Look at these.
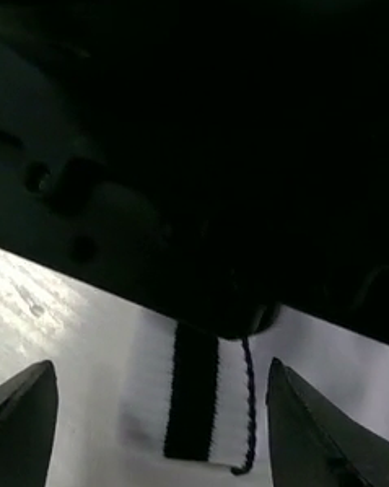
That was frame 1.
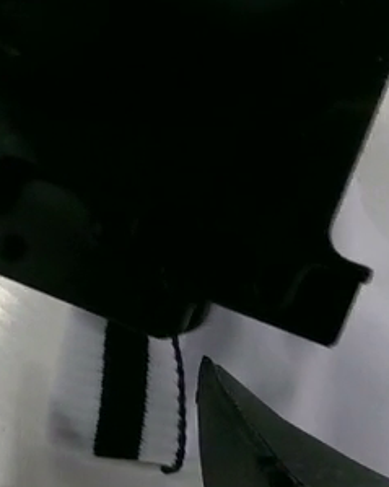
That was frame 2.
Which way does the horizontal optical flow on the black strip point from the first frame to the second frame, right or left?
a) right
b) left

b

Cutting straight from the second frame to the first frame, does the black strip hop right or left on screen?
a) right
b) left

a

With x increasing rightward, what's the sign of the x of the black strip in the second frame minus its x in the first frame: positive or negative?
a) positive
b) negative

b

